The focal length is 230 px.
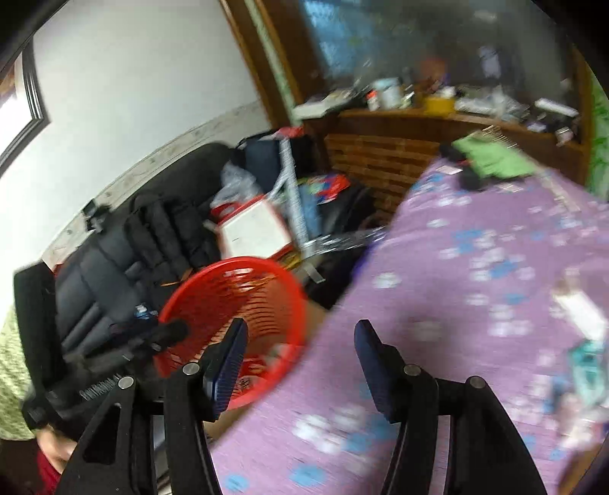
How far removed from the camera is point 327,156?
1.062m

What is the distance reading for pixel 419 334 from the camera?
0.693 feet

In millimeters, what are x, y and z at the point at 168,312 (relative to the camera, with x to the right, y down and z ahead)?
(-186, 69, 288)

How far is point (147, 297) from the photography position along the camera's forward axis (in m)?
0.775

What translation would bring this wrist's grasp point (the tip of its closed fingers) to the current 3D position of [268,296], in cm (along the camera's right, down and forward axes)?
(-4.9, 1.2, 21.5)

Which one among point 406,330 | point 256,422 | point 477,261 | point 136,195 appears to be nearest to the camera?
point 256,422

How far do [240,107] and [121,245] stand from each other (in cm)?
107.4

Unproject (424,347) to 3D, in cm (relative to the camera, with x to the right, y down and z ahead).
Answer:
(12.5, 8.4, 20.0)

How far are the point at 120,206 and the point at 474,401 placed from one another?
4.247 ft

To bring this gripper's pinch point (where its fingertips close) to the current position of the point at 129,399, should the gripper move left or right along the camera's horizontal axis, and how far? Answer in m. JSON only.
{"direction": "left", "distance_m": 0.059}

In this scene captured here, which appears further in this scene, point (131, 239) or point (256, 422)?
point (131, 239)

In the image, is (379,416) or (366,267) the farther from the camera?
(366,267)

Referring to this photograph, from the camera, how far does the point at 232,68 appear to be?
41.28 inches

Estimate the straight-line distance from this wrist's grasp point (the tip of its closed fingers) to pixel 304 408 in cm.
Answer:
11.6

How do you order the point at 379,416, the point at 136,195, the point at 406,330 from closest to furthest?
the point at 379,416 < the point at 406,330 < the point at 136,195

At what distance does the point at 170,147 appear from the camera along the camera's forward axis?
40.29 inches

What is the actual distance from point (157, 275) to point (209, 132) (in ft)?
2.984

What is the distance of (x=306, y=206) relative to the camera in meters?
0.887

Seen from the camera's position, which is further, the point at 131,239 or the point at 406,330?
the point at 131,239

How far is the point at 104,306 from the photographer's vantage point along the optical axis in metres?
0.753

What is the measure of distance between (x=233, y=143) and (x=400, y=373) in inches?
58.98

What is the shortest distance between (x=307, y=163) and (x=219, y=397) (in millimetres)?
1159

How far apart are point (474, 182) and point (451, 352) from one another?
1.104 feet

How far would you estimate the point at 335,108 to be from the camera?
30.91 inches

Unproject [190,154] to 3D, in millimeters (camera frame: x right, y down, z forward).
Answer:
(-568, -563, 1026)

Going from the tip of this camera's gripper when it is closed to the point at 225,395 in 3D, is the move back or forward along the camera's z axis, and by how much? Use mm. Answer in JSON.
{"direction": "back", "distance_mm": 55}

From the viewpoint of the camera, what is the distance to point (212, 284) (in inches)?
13.20
